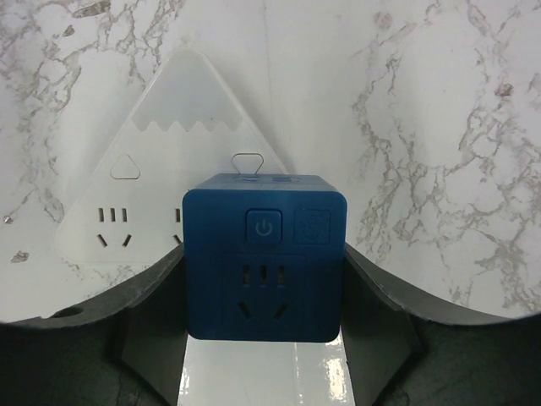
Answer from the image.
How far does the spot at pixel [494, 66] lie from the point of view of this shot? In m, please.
The spot at pixel [494, 66] sits about 0.225 metres away.

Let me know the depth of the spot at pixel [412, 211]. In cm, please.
Around 21.9 centimetres.

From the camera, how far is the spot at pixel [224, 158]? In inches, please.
The camera is 8.5 inches from the spot at pixel [224, 158].

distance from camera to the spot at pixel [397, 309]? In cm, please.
Depth: 7.6 centimetres.

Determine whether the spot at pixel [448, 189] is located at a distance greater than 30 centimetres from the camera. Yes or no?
no

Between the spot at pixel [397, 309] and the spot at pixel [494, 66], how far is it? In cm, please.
Somewhere around 22.8 centimetres.

